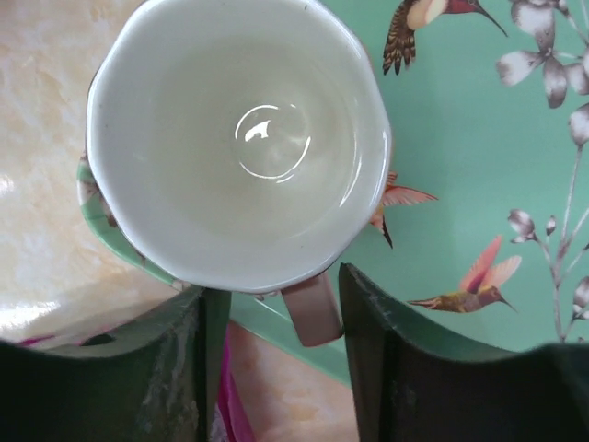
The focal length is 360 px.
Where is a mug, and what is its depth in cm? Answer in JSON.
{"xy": [222, 204], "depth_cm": 11.9}
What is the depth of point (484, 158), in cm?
20.7
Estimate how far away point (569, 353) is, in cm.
3.4
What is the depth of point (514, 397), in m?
0.04
